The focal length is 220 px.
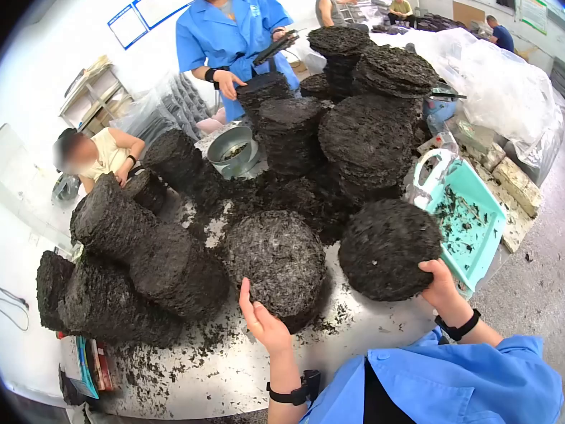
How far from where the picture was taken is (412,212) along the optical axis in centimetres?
36.8

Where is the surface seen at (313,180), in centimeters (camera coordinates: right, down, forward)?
(9.6, -9.8, 68.4)

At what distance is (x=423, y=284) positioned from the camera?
31.8cm

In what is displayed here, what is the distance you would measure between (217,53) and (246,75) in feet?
0.606

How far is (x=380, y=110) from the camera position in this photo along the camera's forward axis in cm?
44.2

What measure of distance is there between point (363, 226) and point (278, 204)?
28.5 cm

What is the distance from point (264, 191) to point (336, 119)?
1.096ft

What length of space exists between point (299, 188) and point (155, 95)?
6.182 feet

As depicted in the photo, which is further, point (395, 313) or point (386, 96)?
point (386, 96)

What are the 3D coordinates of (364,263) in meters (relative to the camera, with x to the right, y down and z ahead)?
(0.158, 0.100, 0.399)

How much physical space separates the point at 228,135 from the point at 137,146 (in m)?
0.701

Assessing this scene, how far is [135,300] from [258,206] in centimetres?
46.3

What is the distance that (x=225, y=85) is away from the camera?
2.464 feet

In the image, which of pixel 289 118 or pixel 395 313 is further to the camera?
pixel 289 118

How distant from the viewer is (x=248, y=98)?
738 mm

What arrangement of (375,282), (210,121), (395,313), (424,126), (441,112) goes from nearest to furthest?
(375,282) → (395,313) → (441,112) → (424,126) → (210,121)

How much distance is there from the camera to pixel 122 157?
41.30 inches

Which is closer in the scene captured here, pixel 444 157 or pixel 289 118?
pixel 444 157

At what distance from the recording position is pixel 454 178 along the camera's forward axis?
49.1 cm

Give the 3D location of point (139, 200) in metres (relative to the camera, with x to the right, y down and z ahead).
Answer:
(-0.612, -0.054, 0.803)

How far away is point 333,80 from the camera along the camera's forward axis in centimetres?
71.4

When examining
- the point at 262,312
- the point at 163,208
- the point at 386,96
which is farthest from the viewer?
the point at 163,208

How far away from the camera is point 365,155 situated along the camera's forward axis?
0.427 metres
